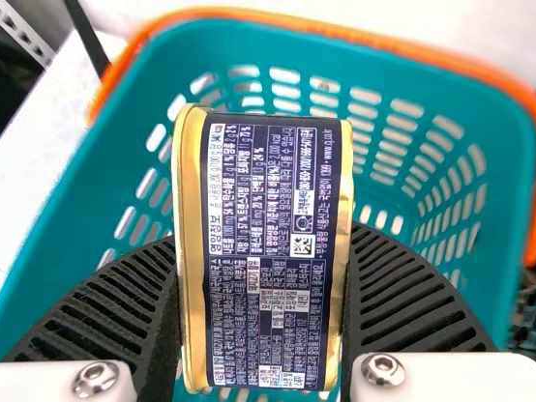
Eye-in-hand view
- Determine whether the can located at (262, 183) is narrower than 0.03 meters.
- no
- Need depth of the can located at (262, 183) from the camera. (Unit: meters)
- About 0.103 meters.
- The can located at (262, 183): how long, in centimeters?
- Around 8.2 centimeters, longest side.
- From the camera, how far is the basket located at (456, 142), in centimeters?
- Close to 28.5 centimeters.
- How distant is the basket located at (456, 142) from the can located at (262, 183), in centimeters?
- Estimated: 23.1 centimeters.
